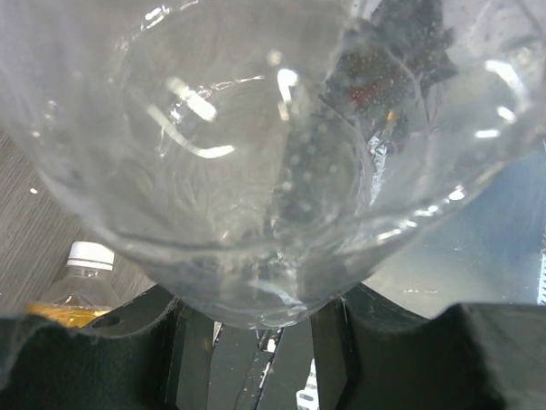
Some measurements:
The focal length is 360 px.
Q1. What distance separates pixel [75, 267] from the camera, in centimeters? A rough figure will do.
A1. 25 cm

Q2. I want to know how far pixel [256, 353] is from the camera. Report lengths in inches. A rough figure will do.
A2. 13 in

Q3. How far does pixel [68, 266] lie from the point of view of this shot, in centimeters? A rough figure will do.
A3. 25 cm

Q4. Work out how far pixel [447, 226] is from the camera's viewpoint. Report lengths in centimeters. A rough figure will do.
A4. 48 cm

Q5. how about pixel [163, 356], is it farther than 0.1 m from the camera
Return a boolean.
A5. False

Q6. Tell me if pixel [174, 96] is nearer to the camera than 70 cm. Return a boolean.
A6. True

